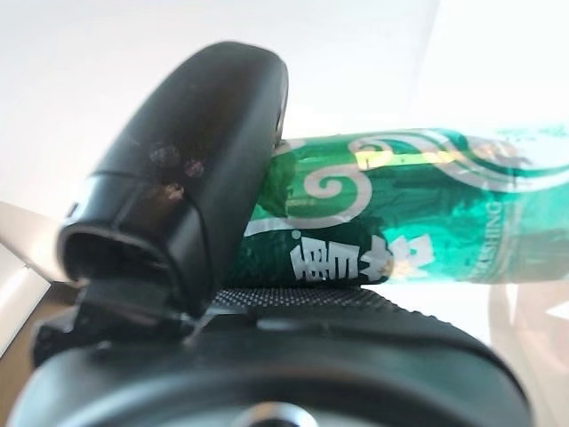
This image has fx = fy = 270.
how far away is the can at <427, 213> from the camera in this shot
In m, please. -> Approx. 0.079m
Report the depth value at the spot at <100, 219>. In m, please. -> Approx. 0.052m
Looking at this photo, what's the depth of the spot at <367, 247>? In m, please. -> Approx. 0.082m
